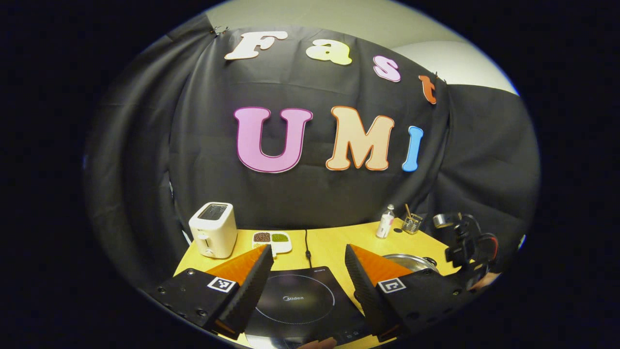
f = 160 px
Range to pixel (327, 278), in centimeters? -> Approximately 33.8 centimeters
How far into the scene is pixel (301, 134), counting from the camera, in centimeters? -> Approximately 57.5 centimeters
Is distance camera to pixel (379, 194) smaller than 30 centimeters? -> No
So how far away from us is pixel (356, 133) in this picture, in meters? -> Approximately 0.610 meters
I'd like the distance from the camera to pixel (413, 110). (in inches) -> Approximately 25.4 inches
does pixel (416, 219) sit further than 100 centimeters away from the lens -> No
